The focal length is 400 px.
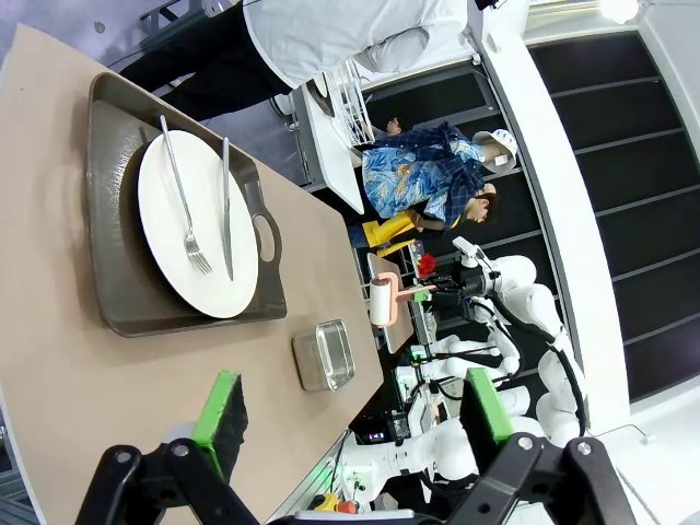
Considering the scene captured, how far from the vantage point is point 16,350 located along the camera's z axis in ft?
0.729

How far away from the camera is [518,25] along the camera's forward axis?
3793 mm

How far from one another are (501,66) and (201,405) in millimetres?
4889

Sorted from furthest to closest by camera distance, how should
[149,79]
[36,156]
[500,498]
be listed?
1. [149,79]
2. [36,156]
3. [500,498]

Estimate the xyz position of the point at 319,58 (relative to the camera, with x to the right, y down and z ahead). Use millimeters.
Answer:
(-83, -602, 1031)

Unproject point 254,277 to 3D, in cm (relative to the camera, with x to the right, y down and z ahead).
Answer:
(-14.3, 1.3, 58.9)

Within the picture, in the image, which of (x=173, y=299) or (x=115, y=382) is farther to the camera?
(x=173, y=299)

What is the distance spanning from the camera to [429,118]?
456.4 cm

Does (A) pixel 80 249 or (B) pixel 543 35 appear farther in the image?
(B) pixel 543 35

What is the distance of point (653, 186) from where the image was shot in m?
3.522

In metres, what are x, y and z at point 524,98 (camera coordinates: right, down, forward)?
(2.028, -1.961, 4.009)

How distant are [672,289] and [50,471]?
5086 millimetres

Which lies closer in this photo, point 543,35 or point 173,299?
point 173,299

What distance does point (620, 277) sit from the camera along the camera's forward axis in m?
3.694

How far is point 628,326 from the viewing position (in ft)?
12.002

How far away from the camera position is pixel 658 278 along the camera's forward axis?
11.589ft

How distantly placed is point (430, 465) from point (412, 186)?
140.6 cm

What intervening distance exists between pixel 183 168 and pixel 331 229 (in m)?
0.701

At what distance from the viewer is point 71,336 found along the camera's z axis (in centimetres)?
28.0

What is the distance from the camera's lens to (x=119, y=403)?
310 mm

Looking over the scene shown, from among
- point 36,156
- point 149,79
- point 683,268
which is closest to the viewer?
point 36,156

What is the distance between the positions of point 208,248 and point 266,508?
1.187 ft

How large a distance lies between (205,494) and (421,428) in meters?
2.411
